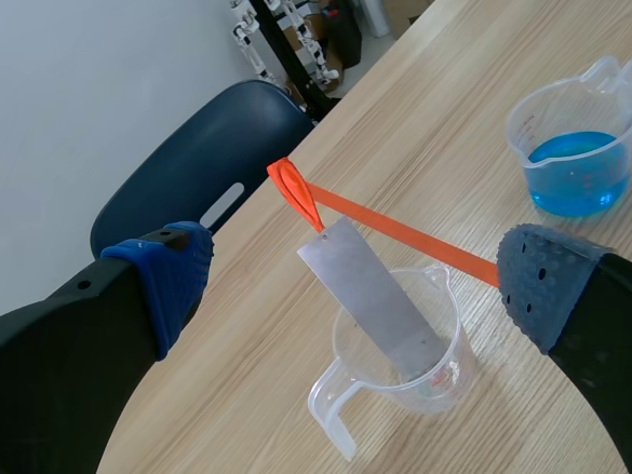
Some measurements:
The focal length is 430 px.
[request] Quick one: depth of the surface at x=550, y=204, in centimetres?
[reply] 36.0 cm
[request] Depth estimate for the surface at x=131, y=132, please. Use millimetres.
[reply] 1264 mm
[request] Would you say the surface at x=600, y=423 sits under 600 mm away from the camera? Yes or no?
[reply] yes
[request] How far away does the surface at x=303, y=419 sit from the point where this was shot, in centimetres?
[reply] 38.0 cm
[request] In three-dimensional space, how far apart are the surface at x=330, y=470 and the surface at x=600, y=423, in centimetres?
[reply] 19.9 cm
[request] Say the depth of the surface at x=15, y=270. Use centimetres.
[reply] 91.0 cm
